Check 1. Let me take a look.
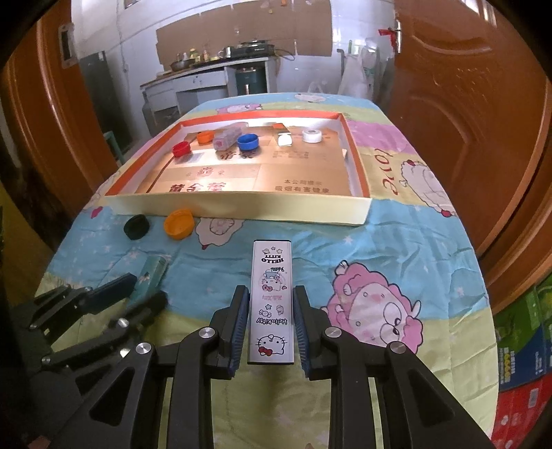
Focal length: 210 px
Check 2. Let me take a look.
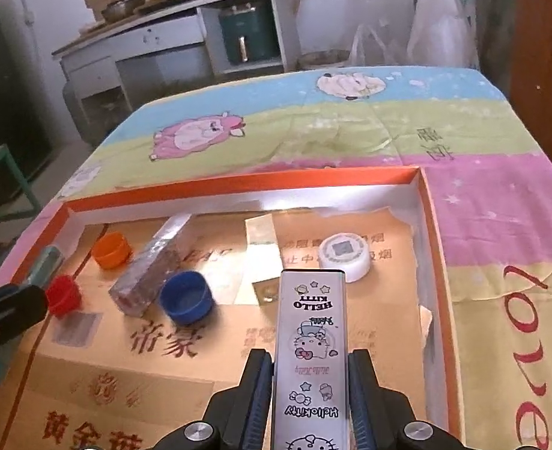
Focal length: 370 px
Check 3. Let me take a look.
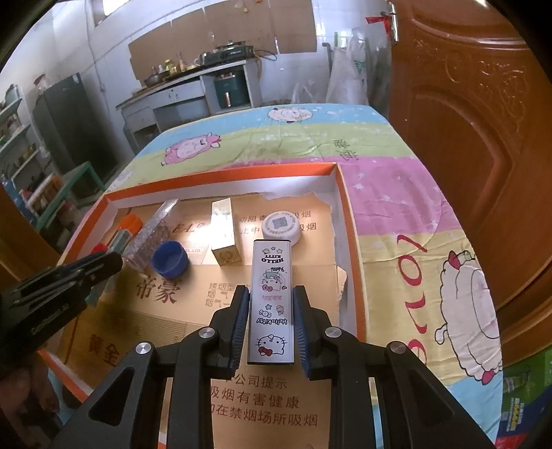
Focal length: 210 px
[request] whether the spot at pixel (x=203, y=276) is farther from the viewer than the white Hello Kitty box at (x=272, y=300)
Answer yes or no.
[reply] yes
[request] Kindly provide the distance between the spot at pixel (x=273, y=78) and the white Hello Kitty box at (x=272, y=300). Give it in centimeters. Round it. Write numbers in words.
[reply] one hundred ninety-two centimetres
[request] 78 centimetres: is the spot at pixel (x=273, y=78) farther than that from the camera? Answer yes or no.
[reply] yes
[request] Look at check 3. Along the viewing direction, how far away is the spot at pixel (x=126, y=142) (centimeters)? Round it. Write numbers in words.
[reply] two hundred one centimetres
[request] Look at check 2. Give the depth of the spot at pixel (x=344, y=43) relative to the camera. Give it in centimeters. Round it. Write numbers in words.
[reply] one hundred seventy-eight centimetres
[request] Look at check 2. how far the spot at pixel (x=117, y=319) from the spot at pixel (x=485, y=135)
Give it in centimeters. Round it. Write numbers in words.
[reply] thirty-five centimetres
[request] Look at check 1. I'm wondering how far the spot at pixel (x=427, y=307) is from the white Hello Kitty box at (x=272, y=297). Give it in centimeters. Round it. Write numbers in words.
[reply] twelve centimetres
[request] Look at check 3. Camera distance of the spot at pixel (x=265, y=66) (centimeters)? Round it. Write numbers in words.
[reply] one hundred thirty-seven centimetres
